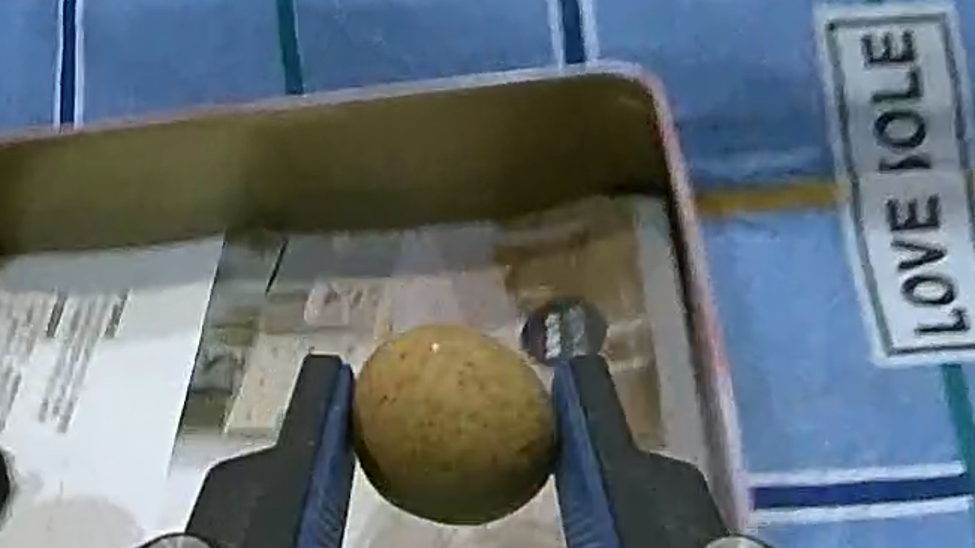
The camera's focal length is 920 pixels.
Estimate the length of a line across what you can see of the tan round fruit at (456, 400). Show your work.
Real size ≈ 2.6 cm
Edges: (456, 325), (456, 526)
Apparent size = 526 - 325 = 201 px
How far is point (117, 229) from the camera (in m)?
0.239
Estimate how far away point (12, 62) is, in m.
0.276
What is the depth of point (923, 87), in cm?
20.1
